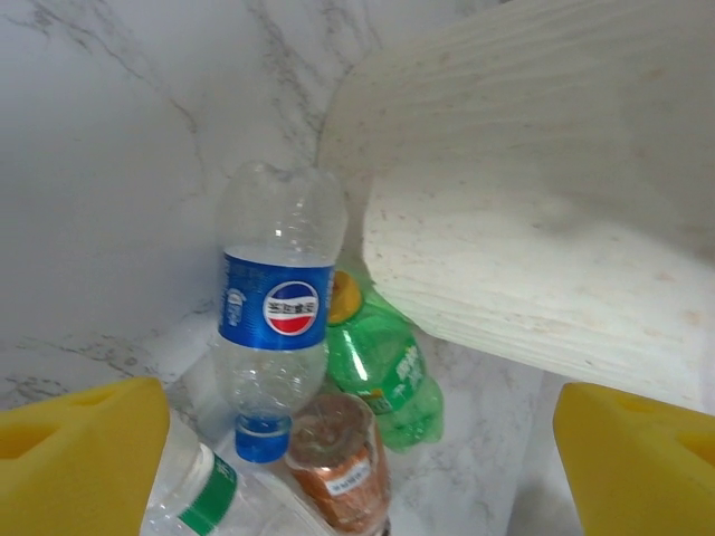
[request] In the wrist camera image, what side-to-side and up-down translation aligns the tool tip with the blue cap @ (261, 436), in inches?
[reply] 2.1 left; 4.7 down
[request] What forward distance along the gripper's axis separates the fingertips from the Pepsi bottle @ (282, 220), in inches? Just the number.
[reply] 4.6
[request] can u tell if the Pepsi bottle @ (282, 220) is left or right of gripper
[reply] left
[request] Is 3 inches more than the distance from the fingertips to the yellow cap @ (346, 302)? True or false?
[reply] false
[request] what's the forward distance to the green bottle @ (375, 360) from the fingertips along the tool axis
(in inches) Just the number.
[reply] 5.5
[request] Give the depth of the blue cap @ (261, 436) relative to the camera. (in inches) Just the number.
[reply] 9.1
